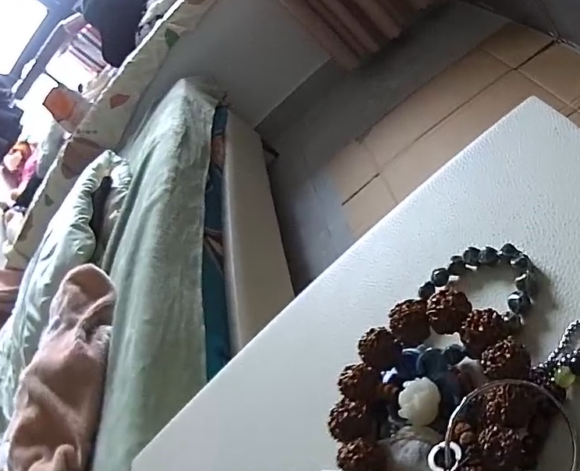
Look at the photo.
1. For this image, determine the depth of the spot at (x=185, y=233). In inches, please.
32.7 inches or so.
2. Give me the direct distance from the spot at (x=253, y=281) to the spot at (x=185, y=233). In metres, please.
About 0.156 metres, straight-line.
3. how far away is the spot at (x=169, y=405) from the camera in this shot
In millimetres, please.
The camera is 506 millimetres from the spot at (x=169, y=405).
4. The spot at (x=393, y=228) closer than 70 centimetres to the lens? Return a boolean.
True
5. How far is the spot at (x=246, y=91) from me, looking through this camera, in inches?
67.7 inches or so.
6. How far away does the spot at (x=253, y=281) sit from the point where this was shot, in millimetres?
Depth: 883 millimetres.
